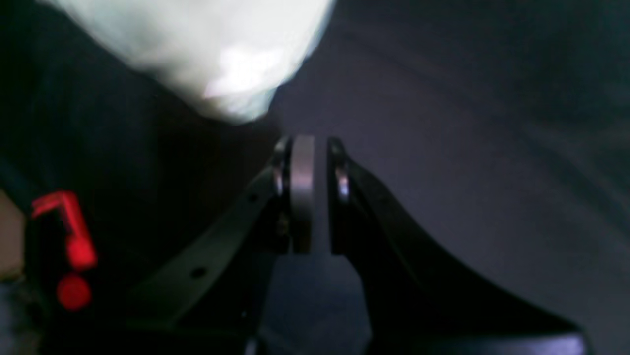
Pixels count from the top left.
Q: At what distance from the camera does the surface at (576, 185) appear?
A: Approximately 19.4 centimetres.
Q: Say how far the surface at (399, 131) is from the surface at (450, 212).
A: Approximately 6.9 centimetres.
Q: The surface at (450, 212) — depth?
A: Approximately 19.5 centimetres.
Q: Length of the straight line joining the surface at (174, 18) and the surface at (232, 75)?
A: Approximately 6.0 centimetres.
